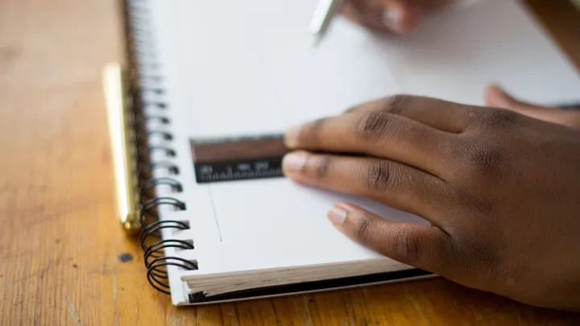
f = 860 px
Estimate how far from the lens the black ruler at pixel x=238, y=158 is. The camera is separated from the black ruler at pixel x=238, y=158 by 42.2 centimeters.
